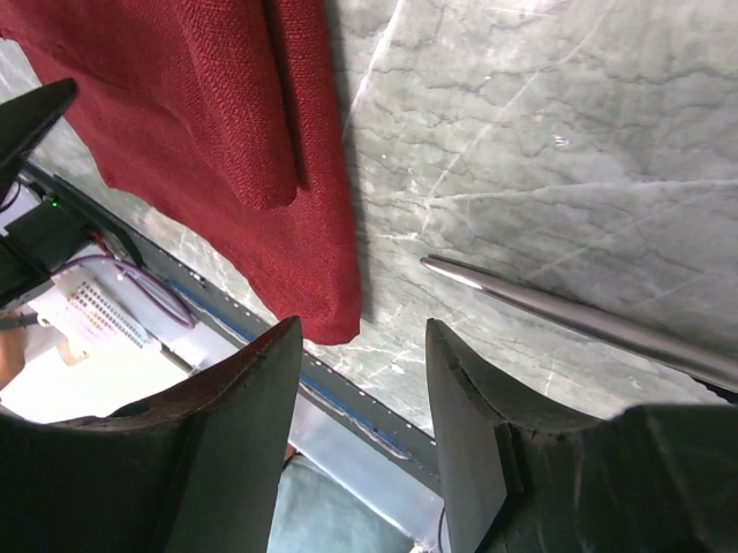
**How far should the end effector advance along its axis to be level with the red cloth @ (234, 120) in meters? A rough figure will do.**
0.04m

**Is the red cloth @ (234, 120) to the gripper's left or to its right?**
left

